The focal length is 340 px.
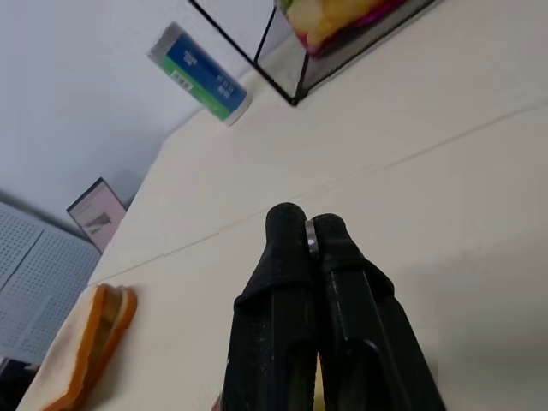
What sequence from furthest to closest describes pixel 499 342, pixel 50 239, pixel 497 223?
pixel 50 239
pixel 497 223
pixel 499 342

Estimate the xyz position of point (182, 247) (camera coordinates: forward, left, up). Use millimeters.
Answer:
(382, 99, -46)

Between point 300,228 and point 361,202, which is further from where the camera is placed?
point 361,202

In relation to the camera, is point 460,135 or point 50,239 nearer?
point 460,135

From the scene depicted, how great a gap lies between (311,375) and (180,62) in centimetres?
46.3

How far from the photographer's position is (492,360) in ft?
0.394

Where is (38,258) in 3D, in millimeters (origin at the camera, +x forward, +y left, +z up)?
(1300, 898, -202)

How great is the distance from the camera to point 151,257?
44.0cm

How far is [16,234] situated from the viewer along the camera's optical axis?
1270 mm

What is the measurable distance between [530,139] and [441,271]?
0.075 metres

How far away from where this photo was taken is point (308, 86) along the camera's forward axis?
0.362 meters

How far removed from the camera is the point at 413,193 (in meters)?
0.188

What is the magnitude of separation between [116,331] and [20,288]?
1.171m

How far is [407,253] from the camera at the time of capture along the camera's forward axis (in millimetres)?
169

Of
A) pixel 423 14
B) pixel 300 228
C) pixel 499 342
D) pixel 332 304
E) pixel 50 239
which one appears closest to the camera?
pixel 332 304

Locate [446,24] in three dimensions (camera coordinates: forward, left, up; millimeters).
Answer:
(255, -134, 138)

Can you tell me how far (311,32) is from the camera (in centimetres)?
34.7

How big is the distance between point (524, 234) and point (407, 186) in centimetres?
6.8

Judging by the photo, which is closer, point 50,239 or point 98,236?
point 98,236

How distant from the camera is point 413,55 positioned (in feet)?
0.866

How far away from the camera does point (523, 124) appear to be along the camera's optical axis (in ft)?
0.533

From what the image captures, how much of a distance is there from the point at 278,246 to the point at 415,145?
0.538 ft

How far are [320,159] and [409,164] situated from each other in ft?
0.283
